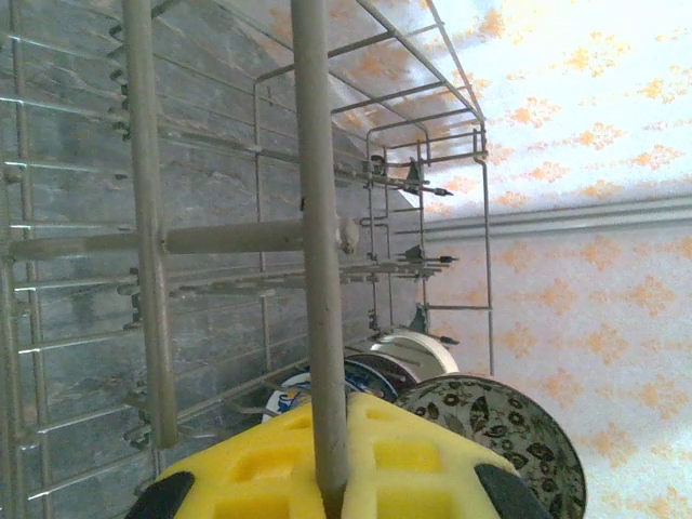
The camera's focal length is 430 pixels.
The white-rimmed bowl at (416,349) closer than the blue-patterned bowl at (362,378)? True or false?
false
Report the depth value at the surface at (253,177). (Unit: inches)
It's roughly 15.8 in from the lens.
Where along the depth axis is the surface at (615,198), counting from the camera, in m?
The depth is 0.646 m.
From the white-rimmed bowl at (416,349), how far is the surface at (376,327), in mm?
Looks like 135 mm.
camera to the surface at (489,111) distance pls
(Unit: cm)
Maybe 48.9 cm.
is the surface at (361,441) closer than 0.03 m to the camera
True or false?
false
